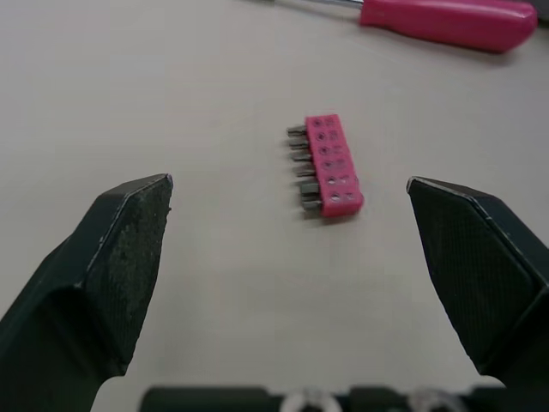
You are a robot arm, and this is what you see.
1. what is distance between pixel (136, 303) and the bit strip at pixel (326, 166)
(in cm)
10.1
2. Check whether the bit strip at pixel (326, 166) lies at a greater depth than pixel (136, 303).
yes
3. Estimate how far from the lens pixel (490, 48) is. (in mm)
188
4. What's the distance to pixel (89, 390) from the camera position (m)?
0.061
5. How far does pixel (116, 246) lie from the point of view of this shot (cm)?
6.2
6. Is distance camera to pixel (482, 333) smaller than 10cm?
yes
